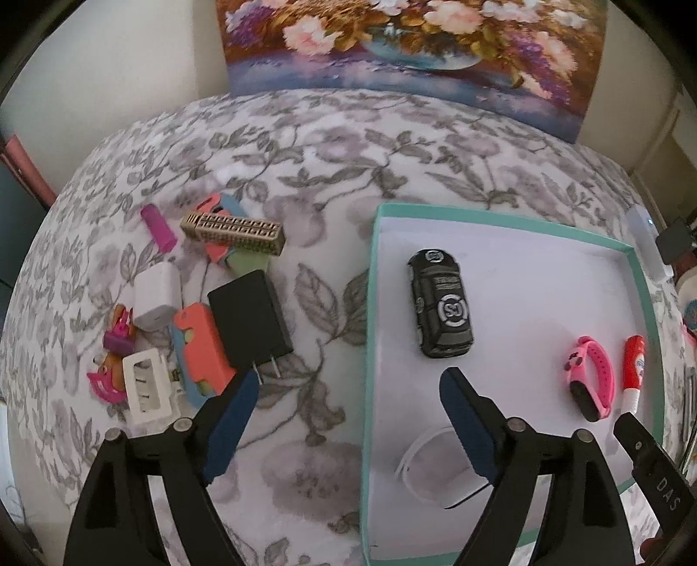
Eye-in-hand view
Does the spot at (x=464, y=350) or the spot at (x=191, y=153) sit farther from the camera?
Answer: The spot at (x=191, y=153).
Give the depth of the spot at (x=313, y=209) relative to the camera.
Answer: 8.4 inches.
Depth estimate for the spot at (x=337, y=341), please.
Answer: 6.7 inches.
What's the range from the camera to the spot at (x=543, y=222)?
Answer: 6.6 inches.
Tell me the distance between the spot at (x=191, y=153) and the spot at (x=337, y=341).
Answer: 12.4 inches.
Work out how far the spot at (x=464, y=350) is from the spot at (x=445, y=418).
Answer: 1.7 inches.
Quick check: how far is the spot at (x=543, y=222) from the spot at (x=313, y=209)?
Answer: 7.5 inches.
